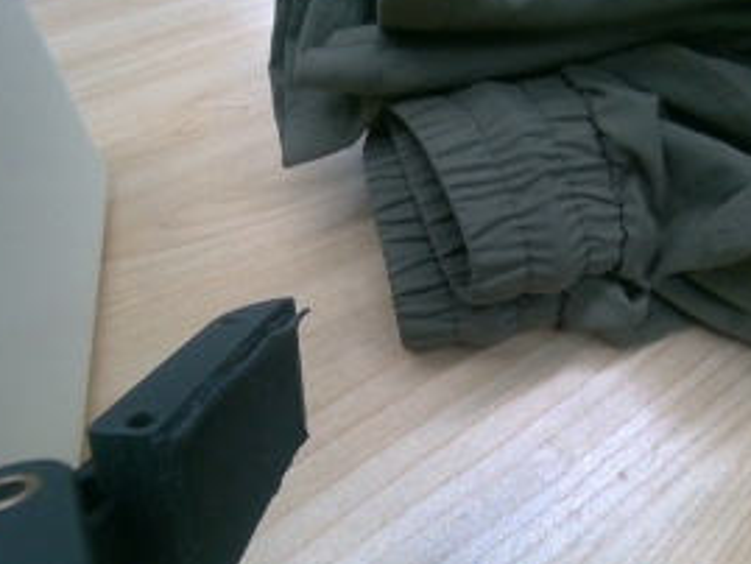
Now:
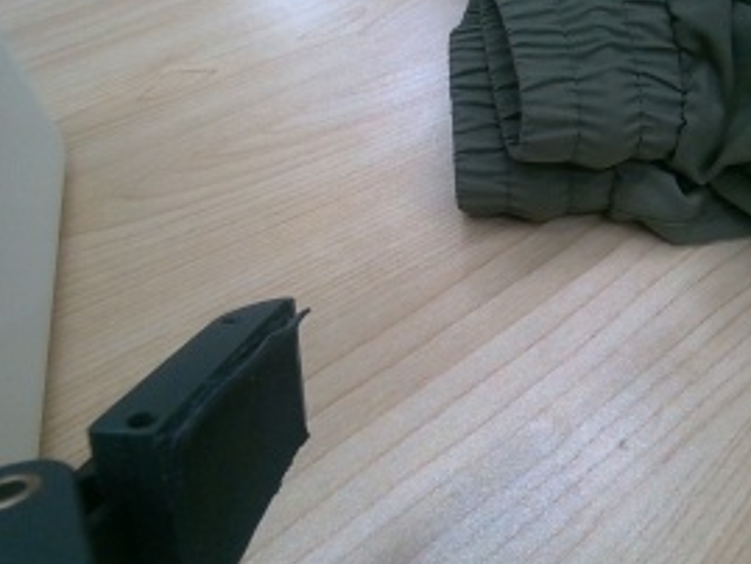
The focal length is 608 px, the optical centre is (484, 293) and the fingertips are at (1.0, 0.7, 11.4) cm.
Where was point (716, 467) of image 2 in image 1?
[708, 500]
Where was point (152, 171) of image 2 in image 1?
[187, 201]
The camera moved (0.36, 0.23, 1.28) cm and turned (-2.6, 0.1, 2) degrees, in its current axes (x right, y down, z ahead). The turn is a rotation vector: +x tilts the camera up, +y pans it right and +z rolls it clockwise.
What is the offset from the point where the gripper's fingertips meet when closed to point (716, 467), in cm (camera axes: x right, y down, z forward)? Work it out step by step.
In image 1: (708, 500)
Lens distortion: small
Corrected for the turn = (708, 500) rotated by (2.6, -0.1, -2) degrees = (710, 462)
Parallax in x = 710 - 716 = -6 px, too small to triangulate
Depth by eye ≈ 14.7 cm
Right of the camera = (x - centre x) · depth / focal length = (716 - 484) · 14.7 / 608 = 5.6 cm
Down from the camera = (y - centre y) · depth / focal length = (467 - 293) · 14.7 / 608 = 4.2 cm
From the fingertips = (right, down, depth) - fingertips = (5.6, 4.2, 14.7) - (1.0, 0.7, 11.4) = (4.6, 3.5, 3.3) cm
Between the fingers? no
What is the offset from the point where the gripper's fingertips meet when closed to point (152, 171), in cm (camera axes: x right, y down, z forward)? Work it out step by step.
In image 1: (187, 201)
Lens distortion: small
Corrected for the turn = (187, 201) rotated by (2.6, -0.1, -2) degrees = (180, 183)
Parallax in x = 180 - 152 = 28 px
Pixels from centre = 180 - 484 = -304 px
Depth = (focal length · move right - pixels from centre · move ahead) / parallax = (608 · 0.36 - (-304) · 1.28) / 28 = (218.88 - (-389.12)) / 28 = 608 / 28 = 21.7 cm
Right of the camera ≈ -12.0 cm
Down from the camera ≈ -4.4 cm
From the fingertips = (right, down, depth) - fingertips = (-12.0, -4.4, 21.7) - (1.0, 0.7, 11.4) = (-13.0, -5.1, 10.3) cm
Between the fingers? no
